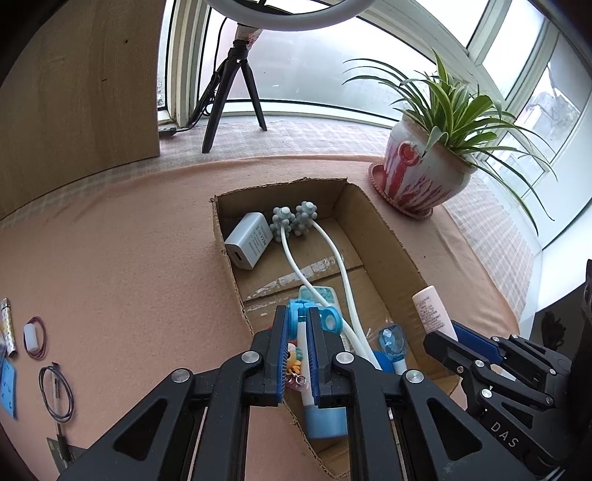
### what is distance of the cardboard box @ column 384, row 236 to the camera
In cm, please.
The cardboard box @ column 384, row 236 sits 24.2 centimetres from the camera.

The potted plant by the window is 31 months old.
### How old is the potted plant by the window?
The potted plant is 31 months old.

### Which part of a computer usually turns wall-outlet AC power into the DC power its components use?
The power supply unit

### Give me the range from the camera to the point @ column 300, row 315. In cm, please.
The point @ column 300, row 315 sits 11.8 centimetres from the camera.

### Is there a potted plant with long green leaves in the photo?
Yes, there is a potted plant with long green leaves.

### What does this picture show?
It shows a robot gripper over an open cardboard box of small items on a cloth-covered table near a window.

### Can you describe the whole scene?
A table by a curved row of windows is covered with a pinkish cloth and holds an open cardboard box with assorted items inside. A leafy plant in a red and white pot and a small black tripod stand near the windows. Black gripper parts with blue tips reach in from the bottom, and coiled cables lie on the left.

